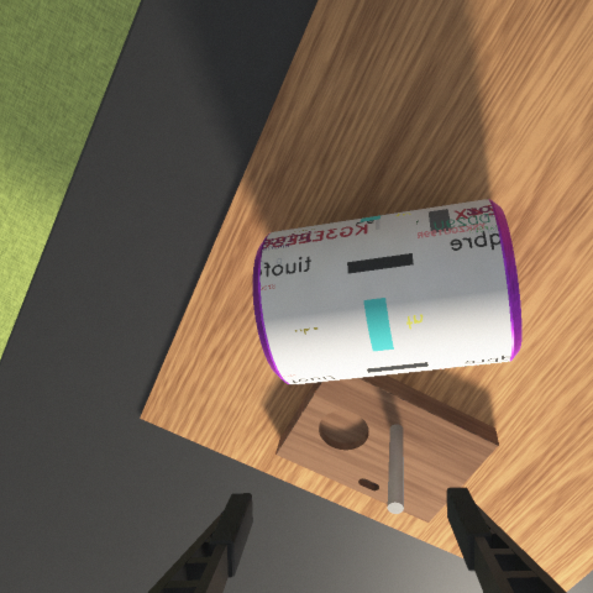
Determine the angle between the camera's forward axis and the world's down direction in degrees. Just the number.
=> 30
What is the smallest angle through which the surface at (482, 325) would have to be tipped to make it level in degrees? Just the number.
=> 1
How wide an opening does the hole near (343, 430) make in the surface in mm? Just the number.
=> 30
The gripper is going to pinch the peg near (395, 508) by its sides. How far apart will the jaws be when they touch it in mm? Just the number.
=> 8
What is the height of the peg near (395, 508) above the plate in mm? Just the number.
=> 58
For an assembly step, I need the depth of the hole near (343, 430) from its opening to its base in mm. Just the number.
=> 6
